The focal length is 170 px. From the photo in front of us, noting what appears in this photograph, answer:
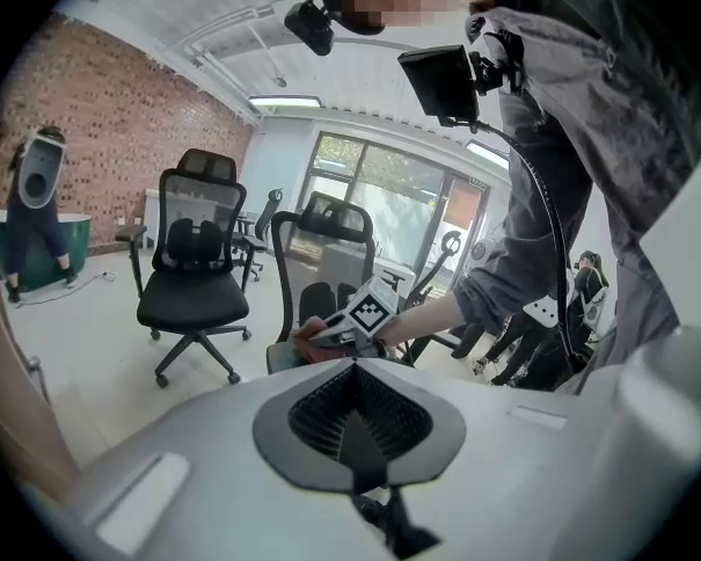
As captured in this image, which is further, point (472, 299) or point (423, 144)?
point (423, 144)

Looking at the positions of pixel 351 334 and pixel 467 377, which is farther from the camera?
pixel 467 377

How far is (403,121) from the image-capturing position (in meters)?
2.20

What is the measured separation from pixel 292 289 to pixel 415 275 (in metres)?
2.25

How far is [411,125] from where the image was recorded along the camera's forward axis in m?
2.25

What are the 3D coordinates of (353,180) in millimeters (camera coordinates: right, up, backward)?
(61, 1923, -3062)

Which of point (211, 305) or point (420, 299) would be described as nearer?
point (211, 305)

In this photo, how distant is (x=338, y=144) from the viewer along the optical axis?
2.91 metres

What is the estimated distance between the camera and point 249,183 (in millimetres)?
2977

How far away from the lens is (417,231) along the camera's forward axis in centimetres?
312.9

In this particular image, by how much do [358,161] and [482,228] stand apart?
2.68 m

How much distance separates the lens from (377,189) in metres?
3.05

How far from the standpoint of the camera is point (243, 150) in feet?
8.96

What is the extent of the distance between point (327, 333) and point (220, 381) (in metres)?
0.91

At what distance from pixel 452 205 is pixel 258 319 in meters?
3.58

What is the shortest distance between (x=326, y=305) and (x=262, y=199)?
10.803 feet

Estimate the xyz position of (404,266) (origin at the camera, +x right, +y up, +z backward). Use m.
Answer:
(1.063, 0.281, -3.316)

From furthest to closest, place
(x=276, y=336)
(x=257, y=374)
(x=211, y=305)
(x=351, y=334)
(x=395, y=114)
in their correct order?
(x=395, y=114), (x=276, y=336), (x=257, y=374), (x=211, y=305), (x=351, y=334)

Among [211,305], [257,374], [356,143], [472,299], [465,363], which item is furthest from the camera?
[356,143]

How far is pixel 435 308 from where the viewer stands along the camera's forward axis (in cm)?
30.6

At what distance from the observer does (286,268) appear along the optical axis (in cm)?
62.1

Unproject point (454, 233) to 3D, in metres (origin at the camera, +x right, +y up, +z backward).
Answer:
(0.738, 0.329, -1.101)

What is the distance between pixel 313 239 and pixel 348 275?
0.23m
